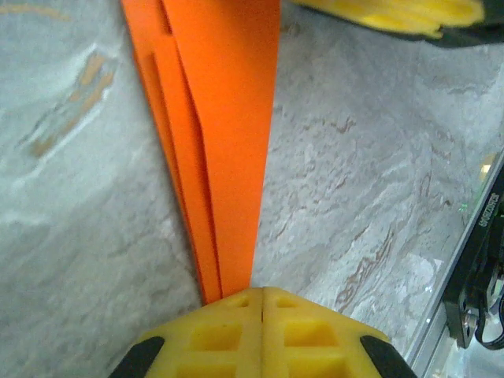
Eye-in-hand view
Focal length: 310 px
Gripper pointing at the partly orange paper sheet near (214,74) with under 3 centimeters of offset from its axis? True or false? false
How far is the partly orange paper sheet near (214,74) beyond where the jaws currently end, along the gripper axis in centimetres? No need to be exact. 1 centimeter
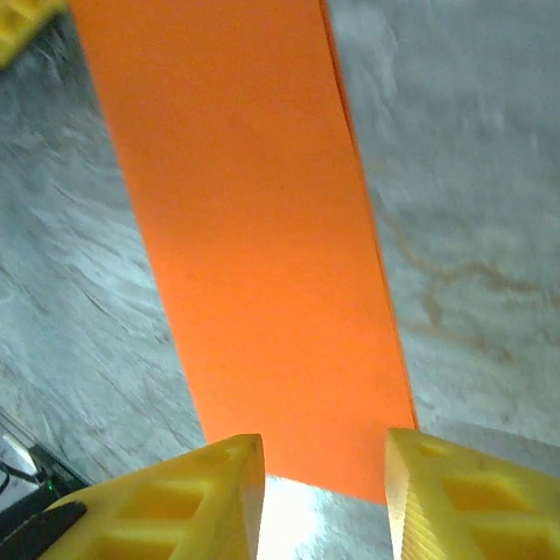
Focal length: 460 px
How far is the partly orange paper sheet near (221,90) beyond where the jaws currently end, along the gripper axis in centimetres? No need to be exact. 6 centimeters
